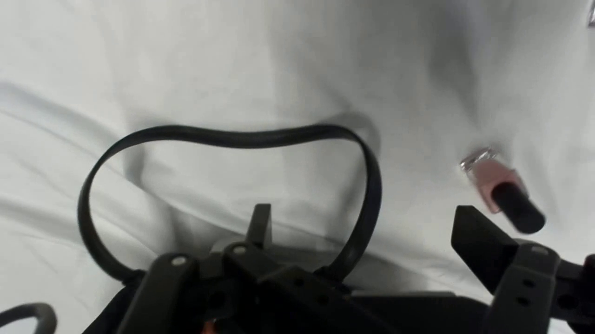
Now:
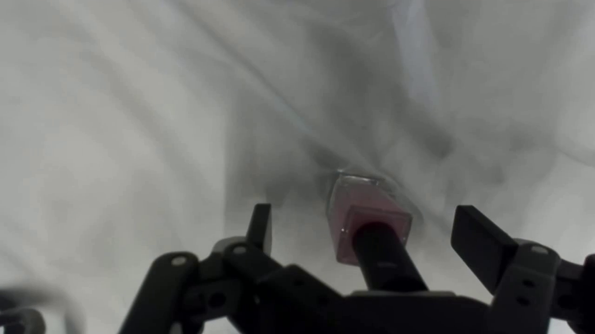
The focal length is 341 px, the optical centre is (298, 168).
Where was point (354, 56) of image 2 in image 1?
out of view
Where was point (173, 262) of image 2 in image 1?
on the gripper
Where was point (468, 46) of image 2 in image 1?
out of view
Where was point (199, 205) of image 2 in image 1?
[485, 34]
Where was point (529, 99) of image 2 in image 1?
out of view
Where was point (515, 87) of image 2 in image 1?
out of view
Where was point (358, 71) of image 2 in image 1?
out of view
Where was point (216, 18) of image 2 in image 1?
out of view
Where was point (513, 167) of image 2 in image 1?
out of view
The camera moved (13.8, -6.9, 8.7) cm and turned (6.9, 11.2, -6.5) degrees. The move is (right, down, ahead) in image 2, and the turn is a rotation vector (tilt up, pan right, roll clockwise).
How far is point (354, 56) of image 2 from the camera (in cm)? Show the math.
Same point in image 1: out of view, so can't triangulate
Depth: about 15.6 cm
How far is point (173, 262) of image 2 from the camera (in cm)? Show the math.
Same point in image 1: it moves with the camera, so can't triangulate
Depth: about 10.5 cm
